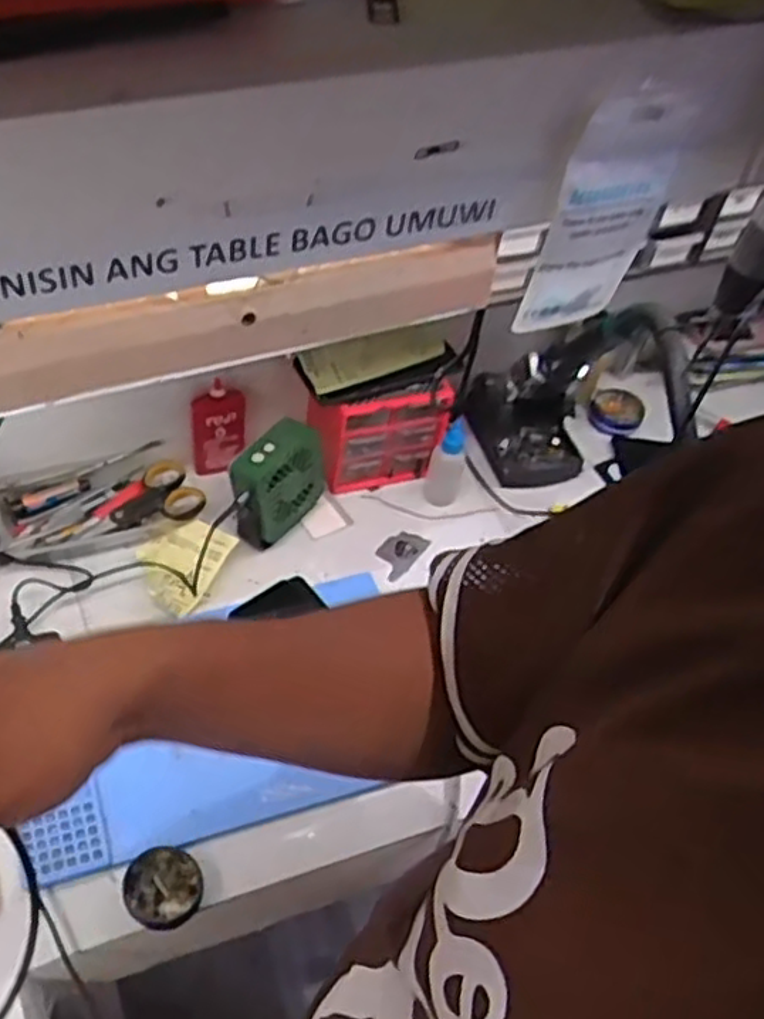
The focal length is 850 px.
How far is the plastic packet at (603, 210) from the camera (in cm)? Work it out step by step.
Edges: (650, 86), (567, 324)
True span ≈ 15.0 cm
Apparent span = sqrt((650 - 567)^2 + (324 - 86)^2) = 252 px
Depth = focal length * true span / apparent span = 850 * 15.0 / 252 = 50.6 cm
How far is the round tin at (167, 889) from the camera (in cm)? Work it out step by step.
Edges: (163, 846), (163, 931)
True span ≈ 7.0 cm
Apparent span = 931 - 846 = 85 px
Depth = focal length * true span / apparent span = 850 * 7.0 / 85 = 70.0 cm
